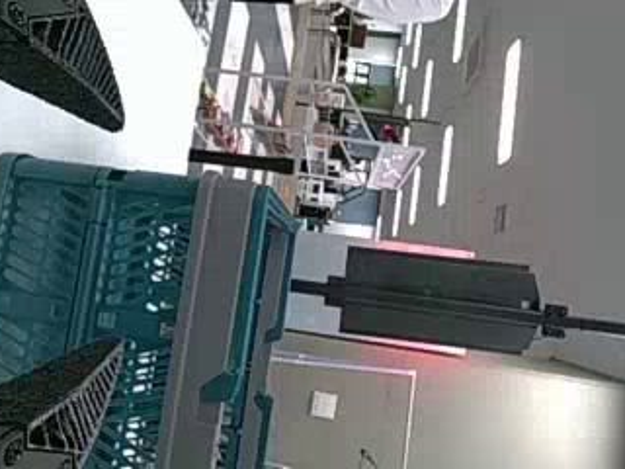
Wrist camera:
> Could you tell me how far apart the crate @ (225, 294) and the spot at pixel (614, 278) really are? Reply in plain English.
Roughly 2.83 m in a straight line.
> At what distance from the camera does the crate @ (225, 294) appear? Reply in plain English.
Approximately 0.33 m.
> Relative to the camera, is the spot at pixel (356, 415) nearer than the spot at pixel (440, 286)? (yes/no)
no
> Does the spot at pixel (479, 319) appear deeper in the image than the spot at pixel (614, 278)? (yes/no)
no
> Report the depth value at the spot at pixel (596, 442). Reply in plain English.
Depth: 2.18 m.
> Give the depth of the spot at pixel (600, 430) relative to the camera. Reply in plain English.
Somewhere near 2.19 m.
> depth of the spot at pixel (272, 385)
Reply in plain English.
Roughly 2.29 m from the viewpoint.
